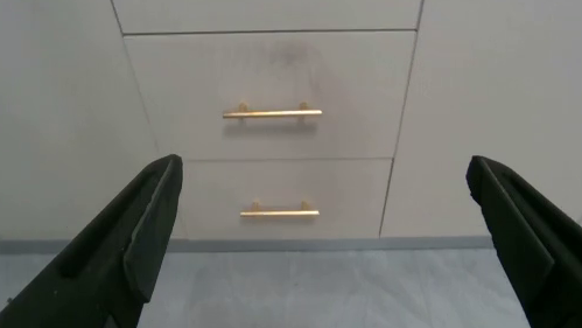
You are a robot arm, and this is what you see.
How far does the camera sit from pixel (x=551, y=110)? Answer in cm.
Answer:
58.2
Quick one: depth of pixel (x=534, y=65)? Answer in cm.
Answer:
53.1
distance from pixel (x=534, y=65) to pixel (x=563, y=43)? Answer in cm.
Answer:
4.2
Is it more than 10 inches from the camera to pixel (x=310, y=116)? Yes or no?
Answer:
yes
